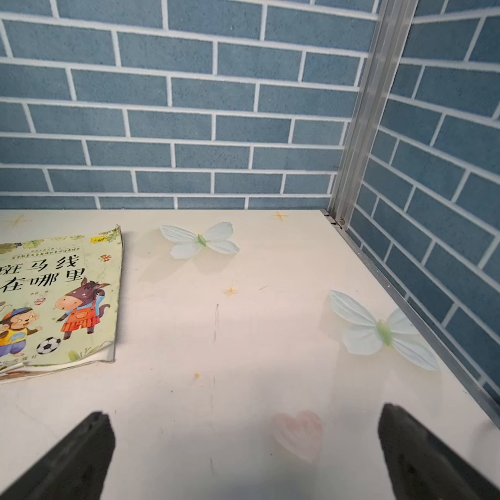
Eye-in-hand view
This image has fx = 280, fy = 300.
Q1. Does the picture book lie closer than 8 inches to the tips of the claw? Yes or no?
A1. No.

